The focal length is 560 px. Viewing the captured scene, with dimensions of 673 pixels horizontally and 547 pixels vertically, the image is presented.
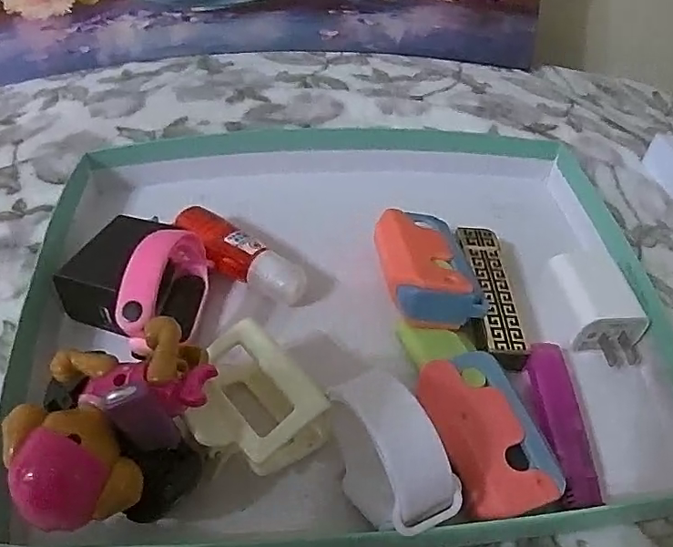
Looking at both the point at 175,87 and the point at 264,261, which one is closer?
the point at 264,261

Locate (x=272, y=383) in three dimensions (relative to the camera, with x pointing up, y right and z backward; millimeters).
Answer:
(-39, -23, -197)

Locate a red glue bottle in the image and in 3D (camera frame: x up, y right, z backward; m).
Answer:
[233, 241], at (0.016, -0.047, -0.259)

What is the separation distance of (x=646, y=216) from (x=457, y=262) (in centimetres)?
19.1

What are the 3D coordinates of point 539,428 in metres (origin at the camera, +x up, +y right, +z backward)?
(-0.061, 0.086, -0.219)

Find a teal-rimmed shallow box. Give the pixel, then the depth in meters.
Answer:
(504,189), 0.338 meters

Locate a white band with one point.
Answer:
[398,465]

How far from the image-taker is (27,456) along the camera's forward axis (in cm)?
14.1

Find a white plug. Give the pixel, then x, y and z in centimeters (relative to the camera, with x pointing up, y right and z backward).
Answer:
(598, 310), at (-1.1, 11.9, -23.7)

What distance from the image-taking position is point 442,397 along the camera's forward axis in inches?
8.07

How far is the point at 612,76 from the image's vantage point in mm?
575

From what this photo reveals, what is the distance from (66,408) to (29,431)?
1.5cm

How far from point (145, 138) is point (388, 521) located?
0.290 meters

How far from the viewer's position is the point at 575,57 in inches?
22.29

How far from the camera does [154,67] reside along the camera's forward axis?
46.0 centimetres

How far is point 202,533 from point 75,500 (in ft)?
0.191

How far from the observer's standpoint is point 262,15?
1.508 feet

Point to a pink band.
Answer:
(159, 273)

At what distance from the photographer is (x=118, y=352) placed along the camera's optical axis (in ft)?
0.780

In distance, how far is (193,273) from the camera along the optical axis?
0.255m

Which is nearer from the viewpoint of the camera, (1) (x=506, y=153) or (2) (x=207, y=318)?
(2) (x=207, y=318)

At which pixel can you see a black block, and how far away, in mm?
[97,273], 231 mm

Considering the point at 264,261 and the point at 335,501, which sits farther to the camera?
the point at 264,261
